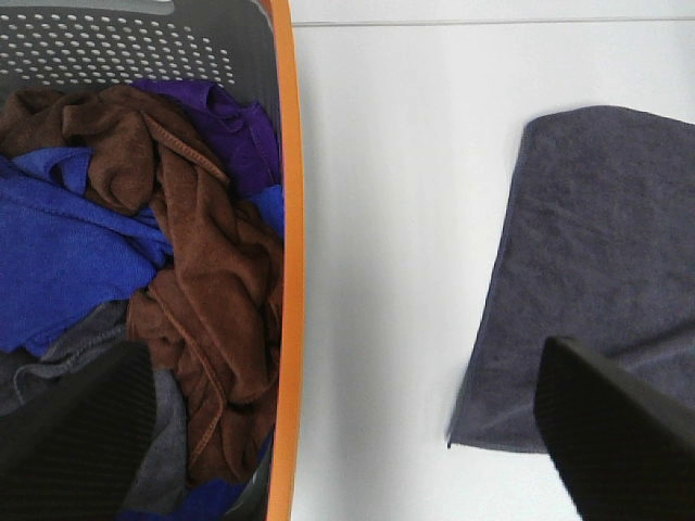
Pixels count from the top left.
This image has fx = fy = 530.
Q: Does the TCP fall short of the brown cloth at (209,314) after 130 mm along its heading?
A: yep
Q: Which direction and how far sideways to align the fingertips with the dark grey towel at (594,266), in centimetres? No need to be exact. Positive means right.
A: 22
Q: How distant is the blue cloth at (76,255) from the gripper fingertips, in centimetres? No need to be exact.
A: 30
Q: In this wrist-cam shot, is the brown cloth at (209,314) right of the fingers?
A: nope
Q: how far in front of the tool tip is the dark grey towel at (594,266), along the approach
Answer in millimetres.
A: 323
